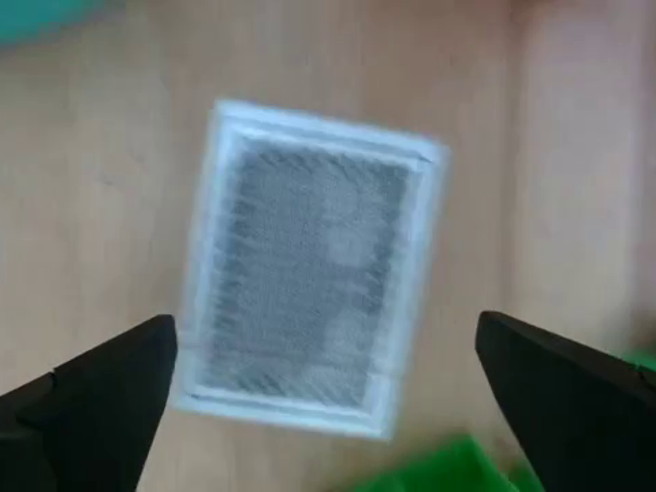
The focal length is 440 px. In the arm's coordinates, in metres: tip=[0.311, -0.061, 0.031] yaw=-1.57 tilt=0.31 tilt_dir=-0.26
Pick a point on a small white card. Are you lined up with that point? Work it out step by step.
Small white card: pixel (310, 268)
Spot straight below the gripper: (303, 300)
Offset right in the image ≈ 0.003 m
Offset up in the image ≈ 0.011 m
Image right, in the arm's axes = (cos(yaw), sin(yaw)) = (cos(-1.57), sin(-1.57)) = (0.001, -1.000)
Image up, in the arm's axes = (-sin(yaw), cos(yaw)) = (1.000, 0.001)
Move = offset right × image right + offset up × image up = 0.003 × (0.001, -1.000) + 0.011 × (1.000, 0.001) = (0.011, -0.003) m
Goal = tip + move = (0.311, -0.061) + (0.011, -0.003) = (0.322, -0.064) m
Distance to move = √(0.011² + (-0.003)²) = 0.011 m
Lined up (within 0.02 m)? 0.011 < 0.02, so yes
